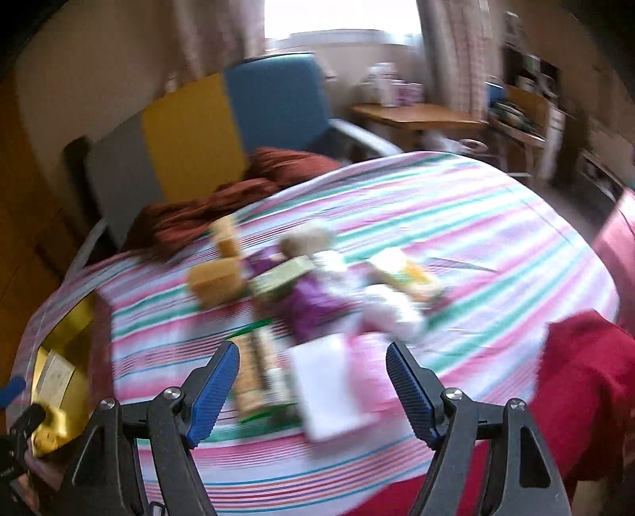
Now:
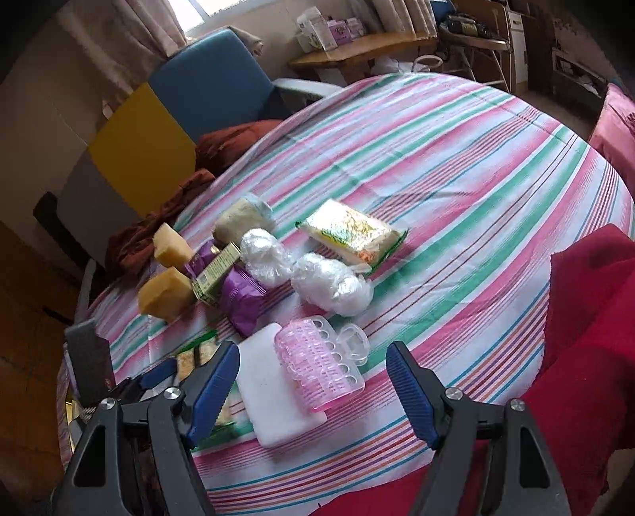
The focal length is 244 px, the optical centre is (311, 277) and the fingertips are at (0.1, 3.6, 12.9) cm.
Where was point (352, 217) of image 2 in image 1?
[411, 266]
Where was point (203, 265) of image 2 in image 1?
[267, 266]
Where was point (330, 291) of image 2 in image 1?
[394, 318]
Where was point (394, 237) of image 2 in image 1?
[439, 290]
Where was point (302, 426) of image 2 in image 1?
[357, 422]
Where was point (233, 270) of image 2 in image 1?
[302, 280]
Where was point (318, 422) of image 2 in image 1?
[372, 421]
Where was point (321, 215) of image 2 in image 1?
[382, 257]
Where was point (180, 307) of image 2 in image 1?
[226, 298]
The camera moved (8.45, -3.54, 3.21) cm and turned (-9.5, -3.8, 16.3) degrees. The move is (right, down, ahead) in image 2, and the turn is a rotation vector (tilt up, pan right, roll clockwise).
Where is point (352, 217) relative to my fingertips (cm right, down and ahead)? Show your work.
In image 1: (411, 266)
Lens distortion: too large to triangulate
Depth ~ 23.0 cm
Right of the camera = (x - centre x) * depth / focal length = (352 - 311) * 23.0 / 244 = 3.9 cm
Down from the camera = (y - centre y) * depth / focal length = (217 - 277) * 23.0 / 244 = -5.7 cm
From the fingertips = (right, down, depth) - fingertips = (3.9, -5.7, 23.0) - (0.1, 3.6, 12.9) = (3.8, -9.3, 10.1) cm
If I closed now, would that point be between the fingertips? no
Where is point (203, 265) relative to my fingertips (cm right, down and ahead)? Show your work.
In image 1: (267, 266)
Lens distortion: too large to triangulate
Depth ~ 28.5 cm
Right of the camera ~ -13.5 cm
Down from the camera ~ -1.5 cm
From the fingertips = (right, down, depth) - fingertips = (-13.5, -1.5, 28.5) - (0.1, 3.6, 12.9) = (-13.6, -5.1, 15.6) cm
If I closed now, would that point be between the fingertips? no
